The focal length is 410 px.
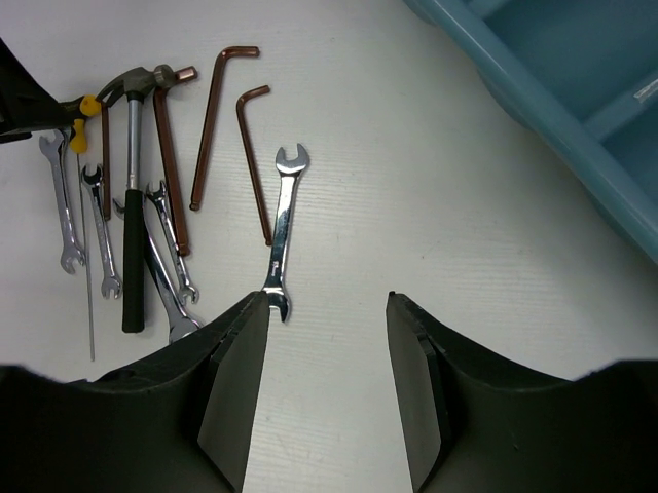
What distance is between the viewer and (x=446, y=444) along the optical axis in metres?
0.075

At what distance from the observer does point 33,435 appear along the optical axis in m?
0.039

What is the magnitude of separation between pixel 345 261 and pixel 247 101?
174 mm

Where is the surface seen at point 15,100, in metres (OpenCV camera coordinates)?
(-0.228, -0.107, 0.295)

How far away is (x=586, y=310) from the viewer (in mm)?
297

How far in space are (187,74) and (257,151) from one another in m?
0.103

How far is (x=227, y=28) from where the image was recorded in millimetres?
383

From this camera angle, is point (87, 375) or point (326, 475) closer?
point (326, 475)

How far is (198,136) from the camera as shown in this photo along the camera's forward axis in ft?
1.229

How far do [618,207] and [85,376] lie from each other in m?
0.431

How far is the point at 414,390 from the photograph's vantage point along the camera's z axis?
0.336 feet

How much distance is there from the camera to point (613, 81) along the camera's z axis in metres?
0.297

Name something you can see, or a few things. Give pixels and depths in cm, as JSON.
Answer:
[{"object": "lone wrench", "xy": [284, 225], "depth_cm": 34.7}]

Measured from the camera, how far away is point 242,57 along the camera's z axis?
377 mm

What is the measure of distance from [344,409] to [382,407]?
30 mm

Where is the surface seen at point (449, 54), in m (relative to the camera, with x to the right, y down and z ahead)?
(0.105, -0.161, 0.341)

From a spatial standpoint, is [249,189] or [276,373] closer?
[276,373]
